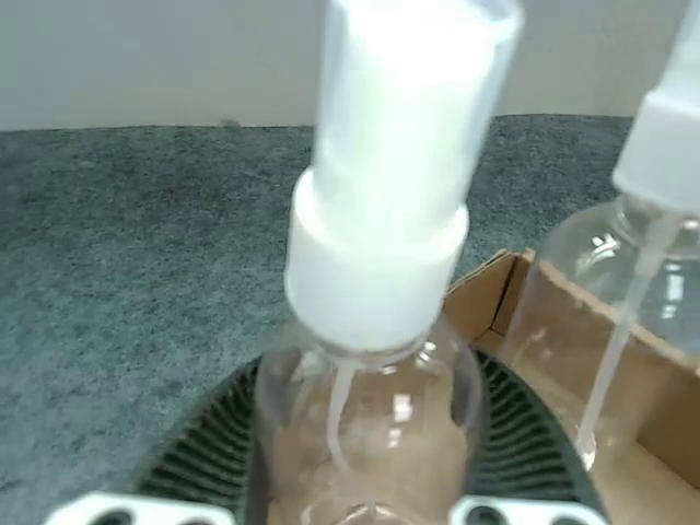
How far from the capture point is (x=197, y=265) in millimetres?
222

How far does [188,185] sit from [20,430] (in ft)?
0.441

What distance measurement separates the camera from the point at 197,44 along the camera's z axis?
0.263m

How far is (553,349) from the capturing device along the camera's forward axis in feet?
0.375

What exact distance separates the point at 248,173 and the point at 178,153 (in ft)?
0.146

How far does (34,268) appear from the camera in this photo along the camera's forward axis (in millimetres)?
220

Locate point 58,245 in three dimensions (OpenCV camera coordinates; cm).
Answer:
(-14.1, -0.8, 22.9)

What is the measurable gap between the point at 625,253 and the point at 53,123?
314 millimetres

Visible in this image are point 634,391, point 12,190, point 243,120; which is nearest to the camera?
point 634,391

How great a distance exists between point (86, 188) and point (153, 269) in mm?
73

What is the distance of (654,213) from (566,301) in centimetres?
2.7

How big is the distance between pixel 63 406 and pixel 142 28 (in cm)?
19.0

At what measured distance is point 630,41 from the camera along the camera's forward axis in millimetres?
272

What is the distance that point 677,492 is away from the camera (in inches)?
6.09

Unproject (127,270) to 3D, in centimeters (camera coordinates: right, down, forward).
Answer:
(-10.5, 0.3, 22.0)

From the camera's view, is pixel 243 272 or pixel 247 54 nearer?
pixel 243 272

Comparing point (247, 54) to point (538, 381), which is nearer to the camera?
point (538, 381)

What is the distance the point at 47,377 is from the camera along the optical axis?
184mm

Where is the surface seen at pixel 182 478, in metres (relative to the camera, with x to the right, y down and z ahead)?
(-0.028, 0.034, 0.077)

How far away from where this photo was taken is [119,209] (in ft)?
0.806

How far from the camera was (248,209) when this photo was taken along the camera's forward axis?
0.246m

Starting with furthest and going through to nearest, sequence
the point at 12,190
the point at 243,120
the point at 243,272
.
1. the point at 243,120
2. the point at 12,190
3. the point at 243,272

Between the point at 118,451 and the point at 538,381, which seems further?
the point at 118,451
